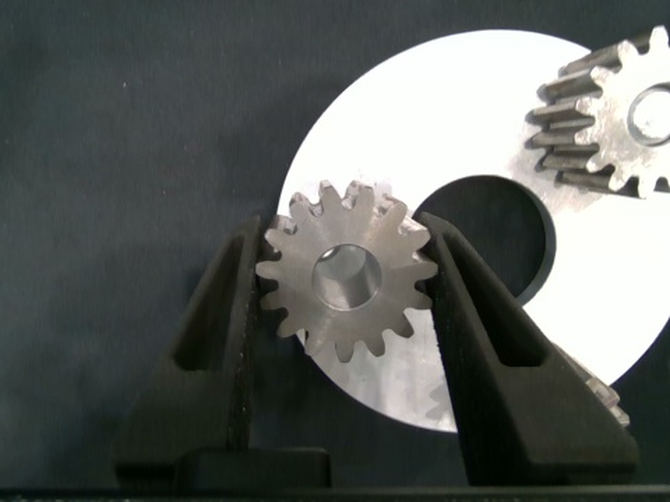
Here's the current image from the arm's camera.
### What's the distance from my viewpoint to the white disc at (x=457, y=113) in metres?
About 0.14 m.

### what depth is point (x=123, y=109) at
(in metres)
About 0.15 m.

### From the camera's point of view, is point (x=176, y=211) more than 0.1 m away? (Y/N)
Y.

